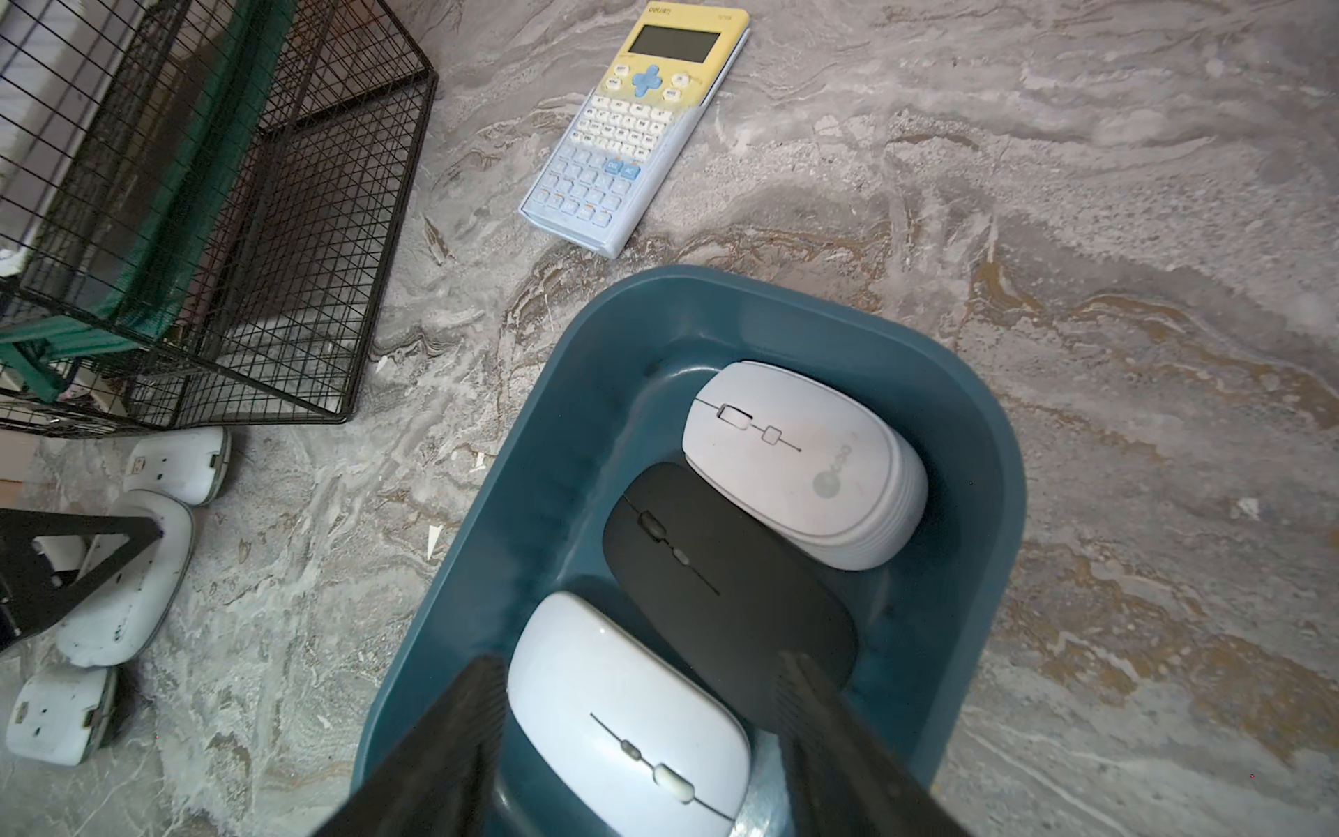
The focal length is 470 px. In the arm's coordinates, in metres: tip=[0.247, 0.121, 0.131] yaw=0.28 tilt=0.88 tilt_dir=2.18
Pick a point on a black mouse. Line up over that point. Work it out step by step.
Black mouse: pixel (718, 579)
Spot straight below the gripper: (738, 640)
Gap right in the picture ~ -0.007 m
Gap up in the picture ~ 0.021 m
Picture right, in the arm's axes = (cos(yaw), sin(yaw)) = (cos(0.28), sin(0.28)) = (0.961, 0.276)
Picture up, in the arm's axes = (-sin(yaw), cos(yaw)) = (-0.276, 0.961)
Move = gap right * picture right + gap up * picture up = -0.007 * (0.961, 0.276) + 0.021 * (-0.276, 0.961) = (-0.013, 0.018) m
New position = tip + move = (0.247, 0.121) + (-0.013, 0.018) = (0.234, 0.139) m
Length of the move = sqrt((-0.013)**2 + 0.018**2) = 0.022 m
Lined up before moving (within 0.02 m)? 0.022 >= 0.02, so no
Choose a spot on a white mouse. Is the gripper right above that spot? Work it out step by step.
White mouse: pixel (634, 736)
Spot straight below the gripper: (738, 640)
Gap right in the picture ~ -0.040 m
Gap up in the picture ~ -0.032 m
Picture right, in the arm's axes = (cos(yaw), sin(yaw)) = (cos(0.28), sin(0.28)) = (0.961, 0.276)
Picture up, in the arm's axes = (-sin(yaw), cos(yaw)) = (-0.276, 0.961)
Move = gap right * picture right + gap up * picture up = -0.040 * (0.961, 0.276) + (-0.032) * (-0.276, 0.961) = (-0.030, -0.042) m
New position = tip + move = (0.247, 0.121) + (-0.030, -0.042) = (0.217, 0.079) m
Length of the move = sqrt((-0.030)**2 + (-0.042)**2) = 0.052 m
Lined up (within 0.02 m)? 0.052 >= 0.02, so no
